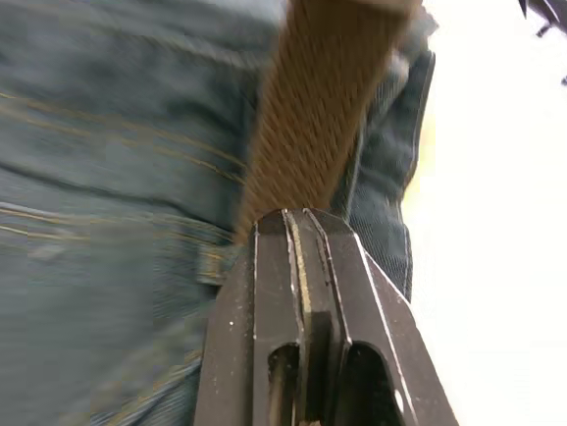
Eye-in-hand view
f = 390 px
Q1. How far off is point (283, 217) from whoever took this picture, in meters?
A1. 0.081 m

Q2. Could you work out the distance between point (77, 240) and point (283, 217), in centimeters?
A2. 10.0 cm

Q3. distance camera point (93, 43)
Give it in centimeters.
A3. 17.4 cm

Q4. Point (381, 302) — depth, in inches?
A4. 2.4 in

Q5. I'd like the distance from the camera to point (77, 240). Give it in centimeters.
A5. 14.4 cm

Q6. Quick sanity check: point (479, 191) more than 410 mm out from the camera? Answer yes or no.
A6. no

